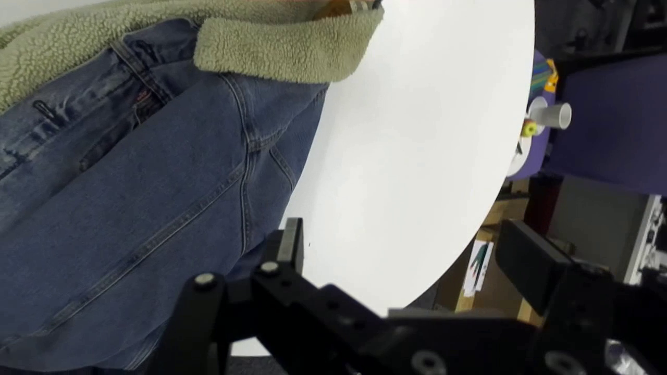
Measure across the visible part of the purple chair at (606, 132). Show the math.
True span ≈ 41.5 cm
Edges: (606, 65), (606, 182)
Span in pixels = 182 − 65 = 117 px
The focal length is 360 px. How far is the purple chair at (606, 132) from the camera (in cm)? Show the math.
Depth = focal length × true span / span in pixels = 360 × 41.5 / 117 = 127.7 cm
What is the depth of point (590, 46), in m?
2.28
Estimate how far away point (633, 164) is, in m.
1.19
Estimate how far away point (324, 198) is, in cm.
67.0
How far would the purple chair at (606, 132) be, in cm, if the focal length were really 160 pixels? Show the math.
Depth = focal length × true span / span in pixels = 160 × 41.5 / 117 = 56.8 cm
